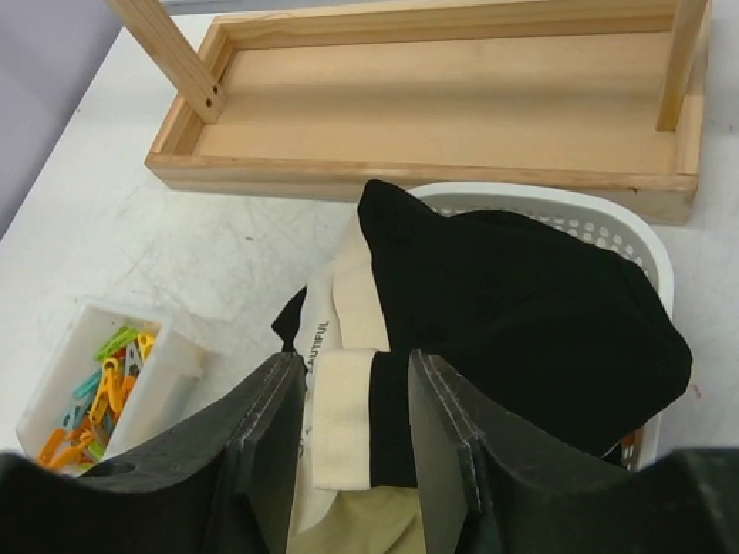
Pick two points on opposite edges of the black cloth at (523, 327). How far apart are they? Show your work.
Physical size ≈ 17.7 cm
Endpoints: (388, 334), (670, 321)
Apparent size = √((670 − 388)² + (334 − 321)²) = 282 px
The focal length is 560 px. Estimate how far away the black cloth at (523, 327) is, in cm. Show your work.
Distance = focal length × physical size ÷ apparent size = 560 × 17.7 ÷ 282 = 35.1 cm
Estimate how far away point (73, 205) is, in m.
0.743
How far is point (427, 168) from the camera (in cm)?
52.2
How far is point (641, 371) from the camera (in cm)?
31.6
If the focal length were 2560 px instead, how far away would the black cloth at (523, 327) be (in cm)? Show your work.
Distance = focal length × physical size ÷ apparent size = 2560 × 17.7 ÷ 282 = 160.7 cm
